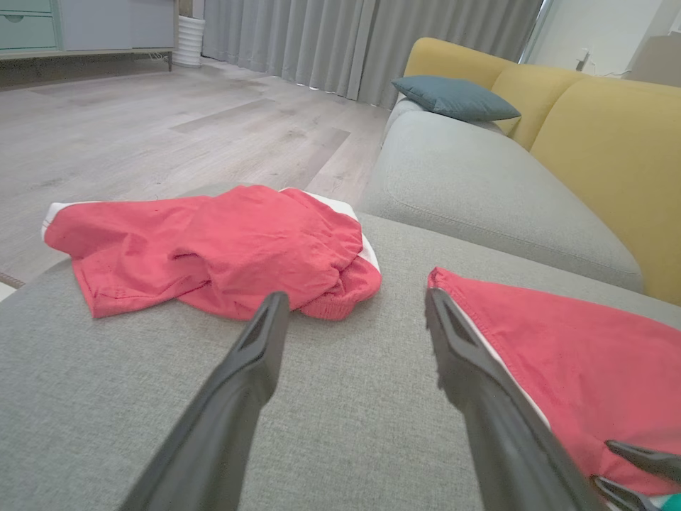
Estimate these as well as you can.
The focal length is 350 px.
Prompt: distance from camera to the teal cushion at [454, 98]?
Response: 1.544 meters

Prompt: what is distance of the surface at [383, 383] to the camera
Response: 0.229 meters

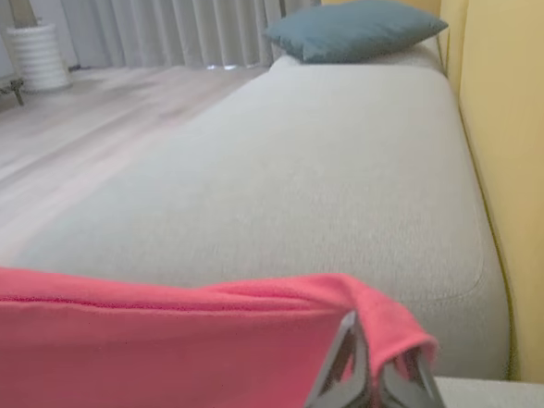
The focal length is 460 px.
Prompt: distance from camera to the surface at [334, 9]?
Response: 1.603 meters

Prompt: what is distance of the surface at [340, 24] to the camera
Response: 1.467 meters

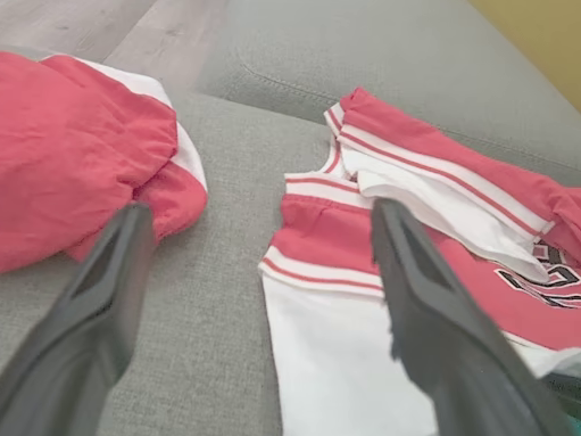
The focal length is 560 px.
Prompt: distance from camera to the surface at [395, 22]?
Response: 0.860 meters

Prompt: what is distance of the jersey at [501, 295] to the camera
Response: 0.317 meters

